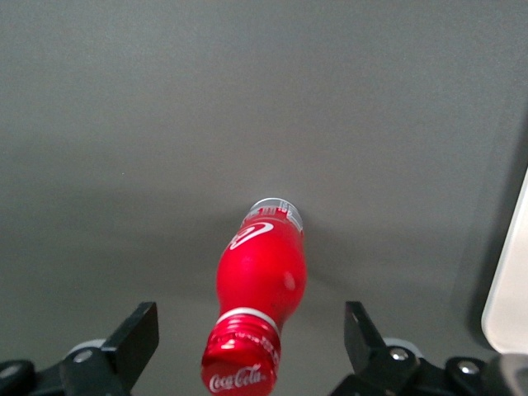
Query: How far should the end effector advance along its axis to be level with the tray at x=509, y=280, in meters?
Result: 0.126 m
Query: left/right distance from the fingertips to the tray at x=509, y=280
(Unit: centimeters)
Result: Right: 22.7 cm
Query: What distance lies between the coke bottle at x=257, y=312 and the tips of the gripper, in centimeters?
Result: 2.4 cm
